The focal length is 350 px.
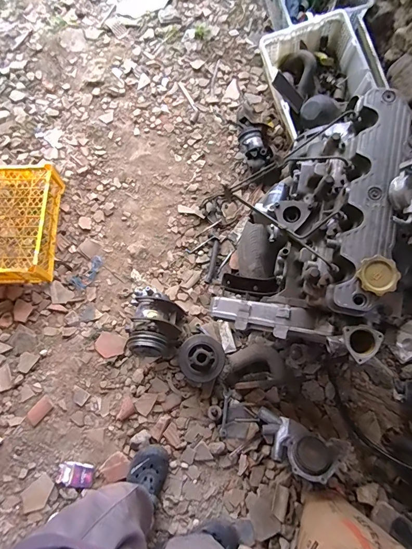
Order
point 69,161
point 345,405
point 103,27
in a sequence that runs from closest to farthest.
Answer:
1. point 345,405
2. point 69,161
3. point 103,27

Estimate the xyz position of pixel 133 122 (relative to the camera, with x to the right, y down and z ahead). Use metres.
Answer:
(-0.322, -0.681, 1.557)

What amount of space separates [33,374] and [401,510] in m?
1.265

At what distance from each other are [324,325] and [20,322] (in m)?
1.067

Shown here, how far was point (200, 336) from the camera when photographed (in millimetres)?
1189

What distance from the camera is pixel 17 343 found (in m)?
1.258

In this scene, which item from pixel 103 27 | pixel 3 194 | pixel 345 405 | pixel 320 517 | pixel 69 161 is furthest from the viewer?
pixel 103 27

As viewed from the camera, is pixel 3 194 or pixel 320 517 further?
pixel 3 194

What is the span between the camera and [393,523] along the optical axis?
1.013 meters

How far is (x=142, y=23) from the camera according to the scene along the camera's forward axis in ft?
5.625

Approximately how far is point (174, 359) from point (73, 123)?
1140 mm

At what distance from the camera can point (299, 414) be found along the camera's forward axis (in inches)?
46.74

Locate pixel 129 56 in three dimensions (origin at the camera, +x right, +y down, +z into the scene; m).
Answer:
(-0.361, -1.032, 1.650)

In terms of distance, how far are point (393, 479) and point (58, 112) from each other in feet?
6.301

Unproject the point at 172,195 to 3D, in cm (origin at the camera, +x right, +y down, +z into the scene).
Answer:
(-13.7, -32.9, 144.4)

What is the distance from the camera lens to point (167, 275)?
1341 millimetres

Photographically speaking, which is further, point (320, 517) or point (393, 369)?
point (393, 369)

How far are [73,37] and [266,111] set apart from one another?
1023mm

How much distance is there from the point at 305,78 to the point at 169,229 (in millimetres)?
831

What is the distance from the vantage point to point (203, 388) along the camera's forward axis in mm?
1203

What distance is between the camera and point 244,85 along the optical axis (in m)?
1.592

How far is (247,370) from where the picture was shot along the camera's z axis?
3.992 ft
